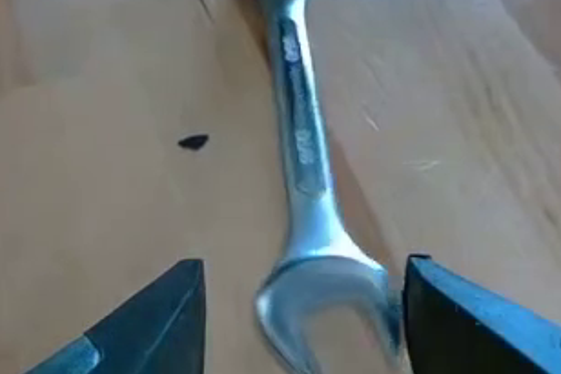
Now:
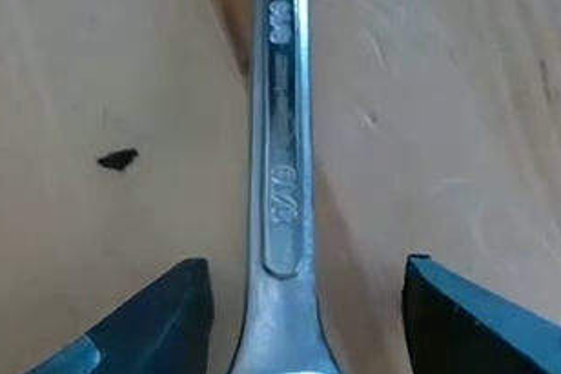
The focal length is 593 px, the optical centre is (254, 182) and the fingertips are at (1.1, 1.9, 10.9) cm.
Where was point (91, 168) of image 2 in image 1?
[173, 148]
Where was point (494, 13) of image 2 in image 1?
[450, 56]
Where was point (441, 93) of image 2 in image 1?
[419, 105]
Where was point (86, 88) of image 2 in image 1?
[166, 95]
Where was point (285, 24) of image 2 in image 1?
[294, 50]
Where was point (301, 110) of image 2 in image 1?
[311, 100]
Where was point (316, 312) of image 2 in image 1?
[337, 216]
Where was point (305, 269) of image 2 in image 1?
[326, 192]
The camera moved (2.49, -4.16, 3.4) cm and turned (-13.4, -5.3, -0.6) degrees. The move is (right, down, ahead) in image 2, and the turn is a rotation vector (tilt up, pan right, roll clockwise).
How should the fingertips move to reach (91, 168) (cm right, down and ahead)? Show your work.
In image 1: (173, 148)
Lens distortion: small
Without the rotation = (173, 148) rotated by (13.4, 5.3, 0.6) degrees = (227, 5)
Disparity in y = 5 - 168 = -163 px
Pixels from centre = 5 - 182 = -177 px
Depth = (focal length × move down - pixels from centre × move ahead) / disparity = (593 × (-4.16) - (-177) × 3.4) / (-163) = (-2466.88 - (-601.8)) / (-163) = -1865.08 / (-163) = 11.4 cm
Right of the camera = (x - centre x) × depth / focal length = (91 - 254) × 11.4 / 593 = -3.1 cm
Down from the camera = (y - centre y) × depth / focal length = (168 - 182) × 11.4 / 593 = -0.3 cm
Offset = (right, down, depth) - fingertips = (-3.1, -0.3, 11.4) - (1.1, 1.9, 10.9) = (-4.2, -2.2, 0.5) cm
Between the fingers? maybe
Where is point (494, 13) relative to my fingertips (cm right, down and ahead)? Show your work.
In image 1: (450, 56)
Lens distortion: small
Without the rotation = (450, 56) rotated by (13.4, 5.3, 0.6) degrees = (535, -105)
Disparity in y = -105 - 13 = -118 px
Pixels from centre = -105 - 182 = -287 px
Depth = (focal length × move down - pixels from centre × move ahead) / disparity = (593 × (-4.16) - (-287) × 3.4) / (-118) = (-2466.88 - (-975.8)) / (-118) = -1491.08 / (-118) = 12.6 cm
Right of the camera = (x - centre x) × depth / focal length = (494 - 254) × 12.6 / 593 = 5.1 cm
Down from the camera = (y - centre y) × depth / focal length = (13 - 182) × 12.6 / 593 = -3.6 cm
Offset = (right, down, depth) - fingertips = (5.1, -3.6, 12.6) - (1.1, 1.9, 10.9) = (4.0, -5.5, 1.7) cm
Between the fingers? no
